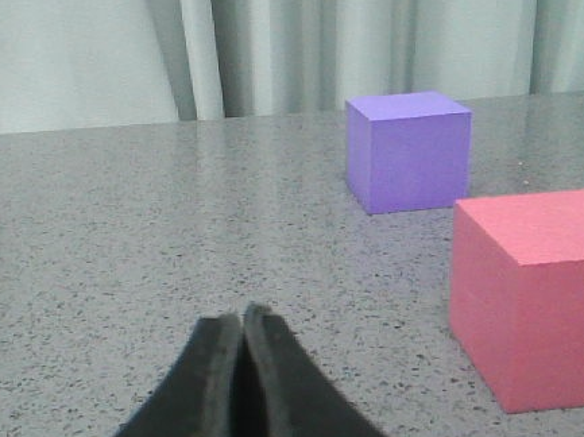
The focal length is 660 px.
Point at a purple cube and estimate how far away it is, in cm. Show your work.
Pixel: (409, 140)
Opposite edges: (347, 154), (469, 151)
Size in pixels = √((469 - 347)² + (154 - 151)²) = 122 px
Physical size ≈ 7.5 cm
Depth = focal length × physical size / size in pixels = 660 × 7.5 / 122 = 40.6 cm
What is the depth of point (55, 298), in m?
0.33
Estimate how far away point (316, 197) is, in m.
0.44
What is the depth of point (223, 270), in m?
0.35
